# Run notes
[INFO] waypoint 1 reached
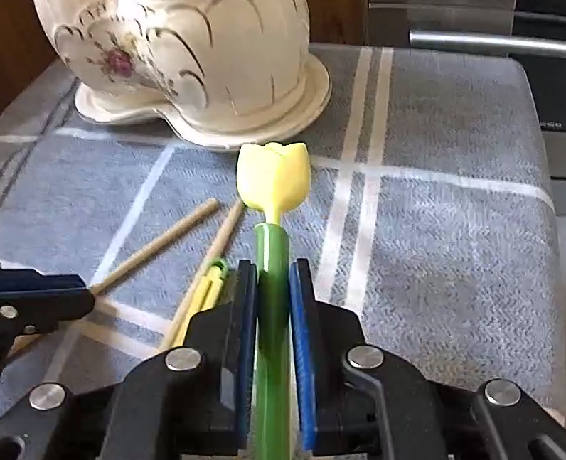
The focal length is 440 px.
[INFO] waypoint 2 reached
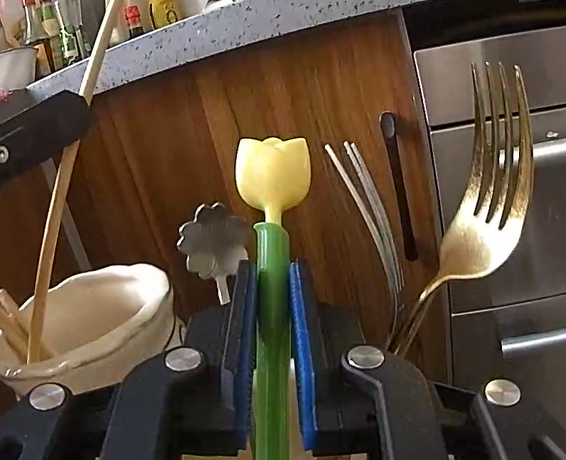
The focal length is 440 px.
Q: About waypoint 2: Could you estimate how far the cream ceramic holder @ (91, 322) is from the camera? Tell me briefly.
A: 7.3 inches from the camera.
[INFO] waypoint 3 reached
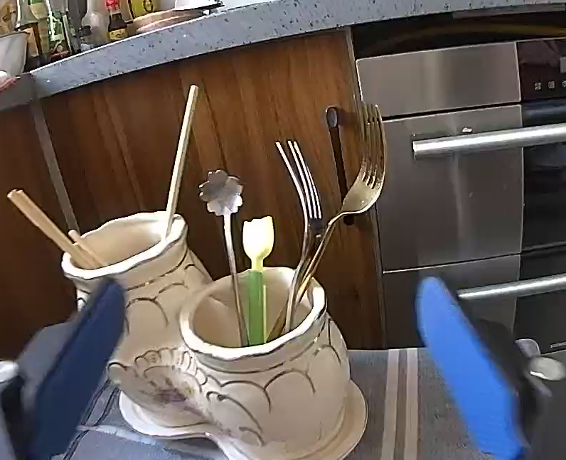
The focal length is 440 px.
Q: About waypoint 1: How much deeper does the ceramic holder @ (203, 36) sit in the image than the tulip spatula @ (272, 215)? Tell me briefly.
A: Around 1.6 inches, I think.
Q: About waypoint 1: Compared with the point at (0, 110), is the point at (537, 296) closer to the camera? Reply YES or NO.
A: YES
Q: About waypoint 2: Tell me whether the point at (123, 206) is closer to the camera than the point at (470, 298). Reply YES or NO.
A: NO
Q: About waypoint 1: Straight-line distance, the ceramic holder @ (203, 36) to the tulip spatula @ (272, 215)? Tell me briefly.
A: Best guess: 3.8 inches.
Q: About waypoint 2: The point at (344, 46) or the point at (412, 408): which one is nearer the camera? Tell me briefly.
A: The point at (412, 408) is closest.
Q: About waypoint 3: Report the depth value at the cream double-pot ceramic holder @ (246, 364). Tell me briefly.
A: I'd estimate 8.1 inches.
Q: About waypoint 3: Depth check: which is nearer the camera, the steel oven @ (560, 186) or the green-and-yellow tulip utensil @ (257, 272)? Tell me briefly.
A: Pretty sure it's the green-and-yellow tulip utensil.
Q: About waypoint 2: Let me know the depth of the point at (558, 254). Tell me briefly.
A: Roughly 15.9 inches.
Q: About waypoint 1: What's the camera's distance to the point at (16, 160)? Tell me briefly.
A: 11.3 inches, roughly.
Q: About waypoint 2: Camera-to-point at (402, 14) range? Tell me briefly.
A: It's about 14.5 inches away.
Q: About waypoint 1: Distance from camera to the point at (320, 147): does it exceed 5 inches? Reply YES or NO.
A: YES
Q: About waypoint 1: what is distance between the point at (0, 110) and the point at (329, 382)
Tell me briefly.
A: Looks like 24.3 inches.
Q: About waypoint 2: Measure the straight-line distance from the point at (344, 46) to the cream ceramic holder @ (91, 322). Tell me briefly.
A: Just about 12.9 inches.
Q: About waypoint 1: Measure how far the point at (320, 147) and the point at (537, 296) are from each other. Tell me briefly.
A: About 5.6 inches, straight-line.
